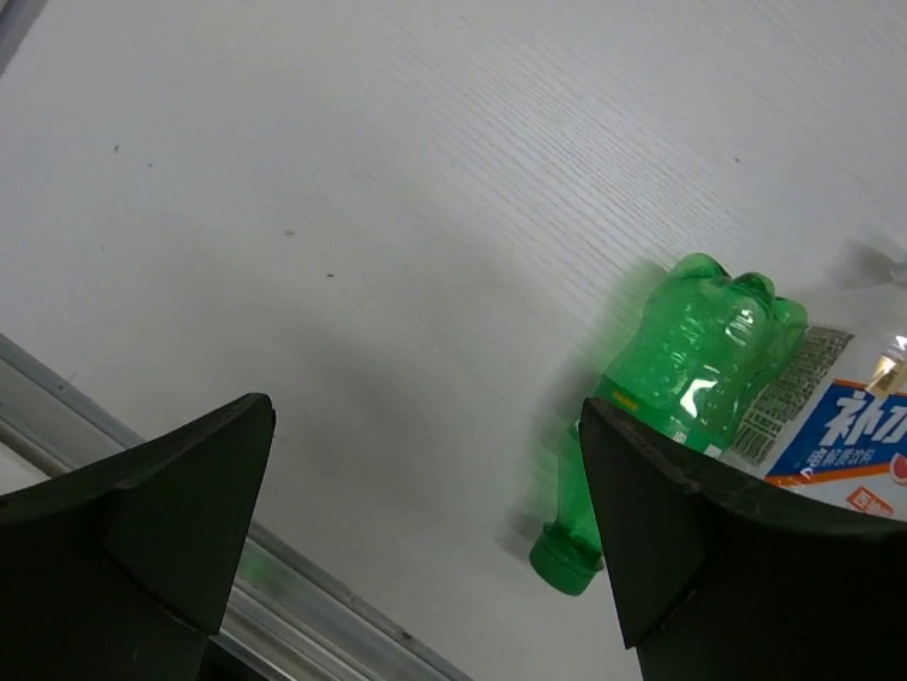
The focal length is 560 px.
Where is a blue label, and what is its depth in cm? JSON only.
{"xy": [855, 432], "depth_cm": 21.4}
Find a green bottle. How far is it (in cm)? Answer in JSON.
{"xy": [716, 336], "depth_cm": 22.3}
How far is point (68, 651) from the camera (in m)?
0.07
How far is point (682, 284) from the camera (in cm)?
23.4
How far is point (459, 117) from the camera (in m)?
0.26
